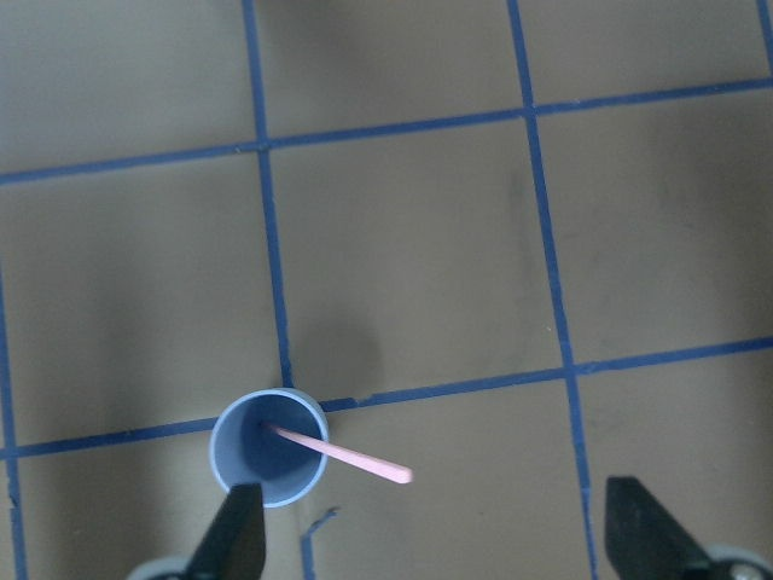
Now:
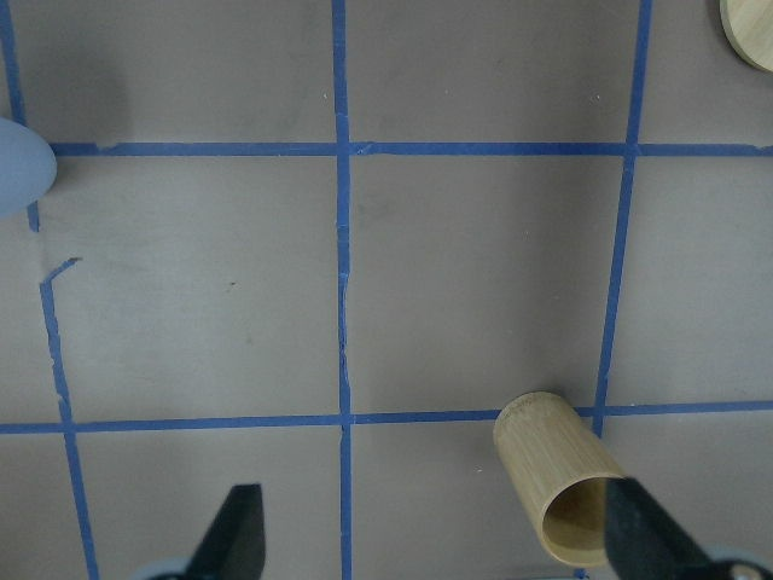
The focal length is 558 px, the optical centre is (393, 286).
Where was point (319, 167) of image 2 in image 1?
[550, 391]
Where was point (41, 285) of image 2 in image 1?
[303, 541]
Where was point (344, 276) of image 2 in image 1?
[586, 491]
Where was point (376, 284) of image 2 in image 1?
hidden
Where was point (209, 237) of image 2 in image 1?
[457, 470]
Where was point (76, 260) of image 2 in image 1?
[335, 510]
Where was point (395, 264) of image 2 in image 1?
[632, 472]
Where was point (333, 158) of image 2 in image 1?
[562, 381]
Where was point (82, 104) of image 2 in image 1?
[342, 365]
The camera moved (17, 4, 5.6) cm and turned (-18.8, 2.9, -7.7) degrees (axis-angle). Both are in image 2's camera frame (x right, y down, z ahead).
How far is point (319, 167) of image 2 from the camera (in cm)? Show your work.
In image 1: (550, 391)
Lens distortion: small
Corrected for the turn = (550, 391) rotated by (18.8, -2.9, 7.7) degrees = (515, 224)
Shift in x = 515 - 319 = 196 px
Pixels from centre = 515 - 393 = 122 px
Depth = (focal length × move right - pixels from centre × move ahead) / shift = (558 × 17 - 122 × 5.6) / 196 = (9486 - 683.2) / 196 = 8802.8 / 196 = 44.9 cm
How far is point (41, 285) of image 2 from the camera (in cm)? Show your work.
In image 1: (303, 541)
Lens distortion: small
Corrected for the turn = (303, 541) rotated by (18.8, -2.9, 7.7) degrees = (263, 330)
Shift in x = 263 - 41 = 222 px
Pixels from centre = 263 - 393 = -130 px
Depth = (focal length × move right - pixels from centre × move ahead) / shift = (558 × 17 - (-130) × 5.6) / 222 = (9486 - (-728)) / 222 = 10214 / 222 = 46.0 cm
